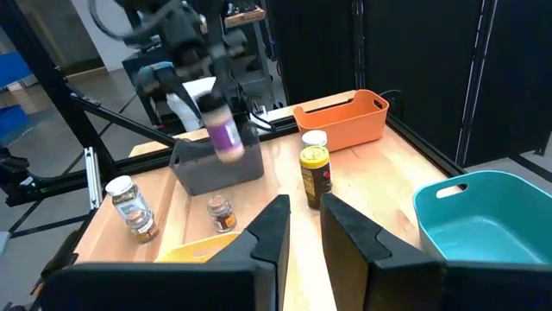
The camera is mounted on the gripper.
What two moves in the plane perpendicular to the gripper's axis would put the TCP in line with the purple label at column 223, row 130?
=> 9.5 cm left, then 5.8 cm down.
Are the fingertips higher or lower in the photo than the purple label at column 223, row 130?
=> Lower.
